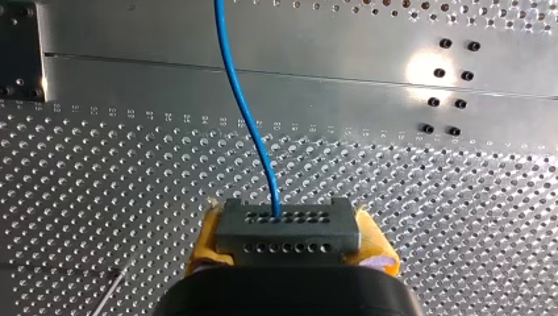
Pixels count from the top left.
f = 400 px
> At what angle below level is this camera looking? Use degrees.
73
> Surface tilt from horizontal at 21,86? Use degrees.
1
